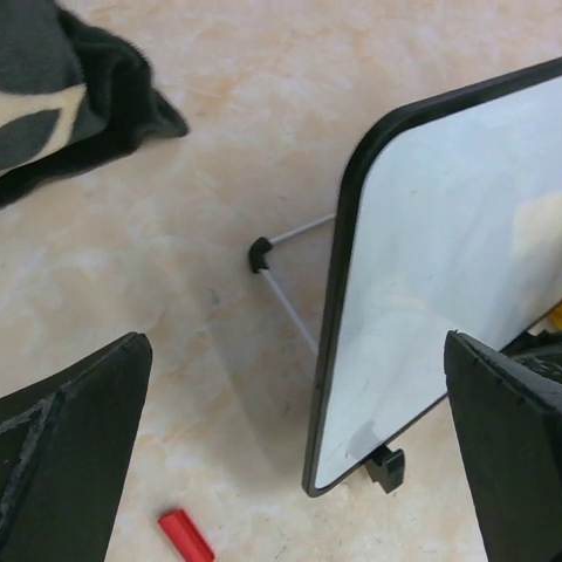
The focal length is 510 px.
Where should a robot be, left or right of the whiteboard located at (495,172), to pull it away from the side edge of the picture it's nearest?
Left
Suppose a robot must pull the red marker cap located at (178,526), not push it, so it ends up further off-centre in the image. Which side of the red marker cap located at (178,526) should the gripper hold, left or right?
Left
